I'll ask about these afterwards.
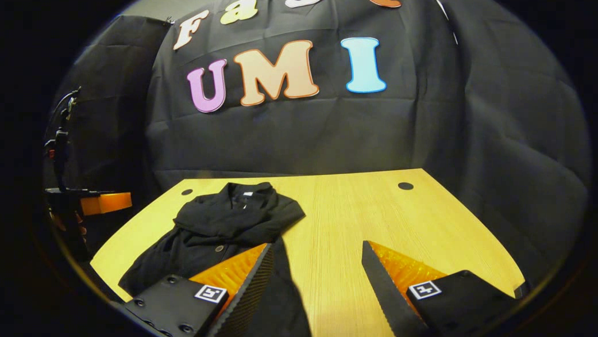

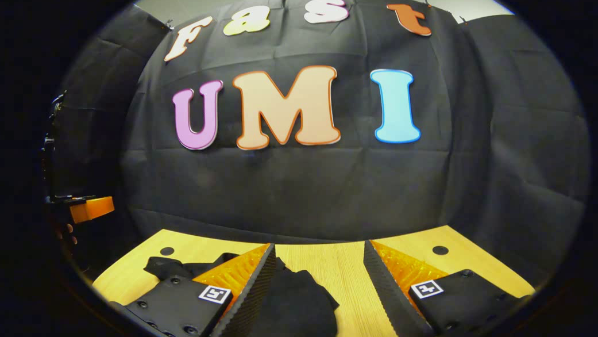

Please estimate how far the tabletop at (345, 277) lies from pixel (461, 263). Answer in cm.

35.2

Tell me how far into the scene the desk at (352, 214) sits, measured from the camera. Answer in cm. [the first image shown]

47.3

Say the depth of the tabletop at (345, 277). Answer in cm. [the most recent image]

38.5

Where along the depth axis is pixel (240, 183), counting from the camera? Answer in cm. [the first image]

78.0

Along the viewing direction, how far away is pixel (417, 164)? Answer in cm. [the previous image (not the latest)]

75.5

